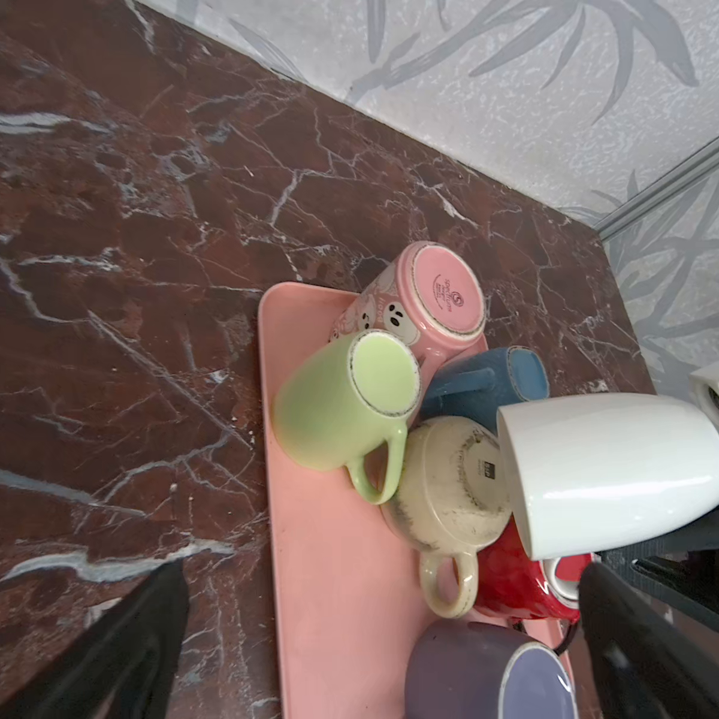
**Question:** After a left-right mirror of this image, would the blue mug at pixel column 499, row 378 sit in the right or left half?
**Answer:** left

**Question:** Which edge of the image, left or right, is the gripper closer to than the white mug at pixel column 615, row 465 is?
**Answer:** left

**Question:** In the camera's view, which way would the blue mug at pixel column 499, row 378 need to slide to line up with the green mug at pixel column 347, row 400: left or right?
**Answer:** left

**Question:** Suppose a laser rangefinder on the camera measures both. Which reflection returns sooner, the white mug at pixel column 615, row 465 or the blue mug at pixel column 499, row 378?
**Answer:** the white mug

